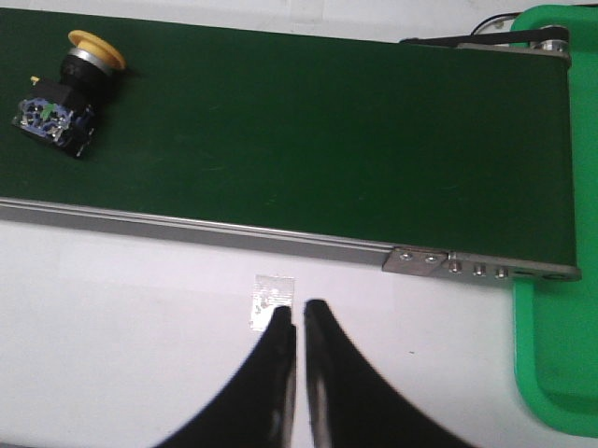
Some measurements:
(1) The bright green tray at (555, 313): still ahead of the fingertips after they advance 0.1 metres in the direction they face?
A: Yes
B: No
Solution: A: Yes
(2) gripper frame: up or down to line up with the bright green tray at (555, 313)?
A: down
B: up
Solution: A: down
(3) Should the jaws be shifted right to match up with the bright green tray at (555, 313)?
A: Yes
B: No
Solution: A: Yes
